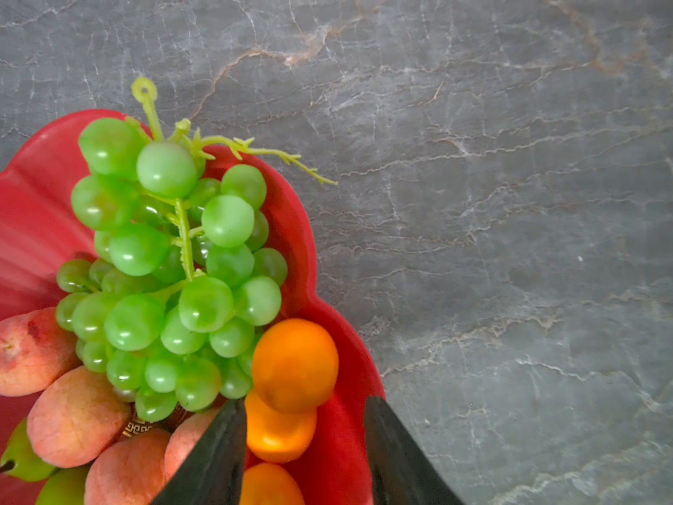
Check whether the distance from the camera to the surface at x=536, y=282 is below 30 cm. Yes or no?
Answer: yes
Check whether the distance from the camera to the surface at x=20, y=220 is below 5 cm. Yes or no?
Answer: no
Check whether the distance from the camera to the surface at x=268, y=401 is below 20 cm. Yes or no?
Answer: yes
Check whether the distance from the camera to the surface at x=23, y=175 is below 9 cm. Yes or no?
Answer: no
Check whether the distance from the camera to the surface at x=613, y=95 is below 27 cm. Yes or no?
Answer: yes
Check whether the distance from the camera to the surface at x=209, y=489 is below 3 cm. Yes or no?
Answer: no
